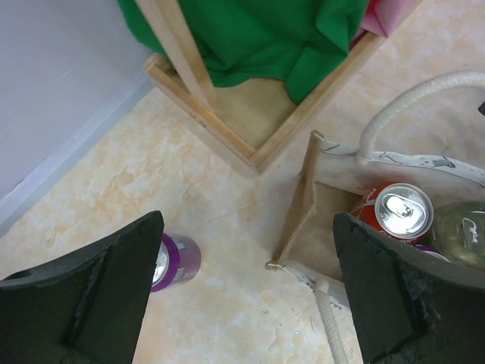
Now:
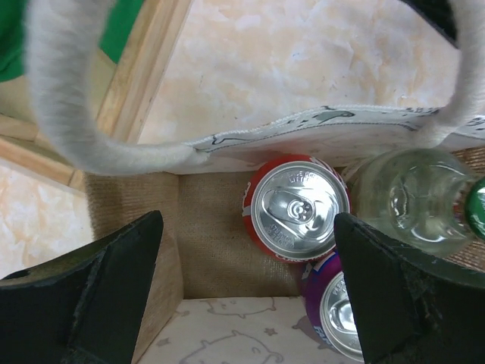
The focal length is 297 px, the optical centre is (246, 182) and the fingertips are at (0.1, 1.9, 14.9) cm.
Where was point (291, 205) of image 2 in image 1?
[399, 206]
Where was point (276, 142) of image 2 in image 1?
[397, 172]
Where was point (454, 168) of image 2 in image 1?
out of view
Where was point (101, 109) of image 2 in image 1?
[284, 122]
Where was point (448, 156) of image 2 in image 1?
out of view
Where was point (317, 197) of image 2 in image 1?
[414, 207]
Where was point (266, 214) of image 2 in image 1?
[383, 207]
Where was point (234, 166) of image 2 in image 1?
[348, 185]
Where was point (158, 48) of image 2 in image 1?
[324, 100]
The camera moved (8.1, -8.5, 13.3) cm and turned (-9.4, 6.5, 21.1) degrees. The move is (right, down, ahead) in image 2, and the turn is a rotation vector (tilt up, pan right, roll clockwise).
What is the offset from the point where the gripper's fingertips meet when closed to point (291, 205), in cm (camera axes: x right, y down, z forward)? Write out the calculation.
In image 1: (399, 206)
Lens distortion: small
With the camera's turn undone = (399, 206) rotated by (9.4, -6.5, -21.1) degrees = (351, 109)
Shift in y = 109 - 205 = -96 px
Pixels from centre = 109 - 182 = -73 px
Depth = (focal length * move down - pixels from centre * move ahead) / shift = (297 * (-8.5) - (-73) * 13.3) / (-96) = (-2524.5 - (-970.9)) / (-96) = -1553.6 / (-96) = 16.2 cm
Right of the camera = (x - centre x) * depth / focal length = (291 - 246) * 16.2 / 297 = 2.5 cm
Down from the camera = (y - centre y) * depth / focal length = (205 - 182) * 16.2 / 297 = 1.3 cm
Offset = (right, down, depth) - fingertips = (2.5, 1.3, 16.2) - (0.1, 1.9, 14.9) = (2.4, -0.6, 1.3) cm
Between the fingers? maybe
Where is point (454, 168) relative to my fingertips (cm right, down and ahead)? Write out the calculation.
In image 1: out of view, so can't triangulate
Depth by eye ≈ 14.3 cm
Right of the camera ≈ 10.2 cm
Down from the camera ≈ -0.7 cm
Offset = (right, down, depth) - fingertips = (10.2, -0.7, 14.3) - (0.1, 1.9, 14.9) = (10.1, -2.6, -0.6) cm
Between the fingers? no
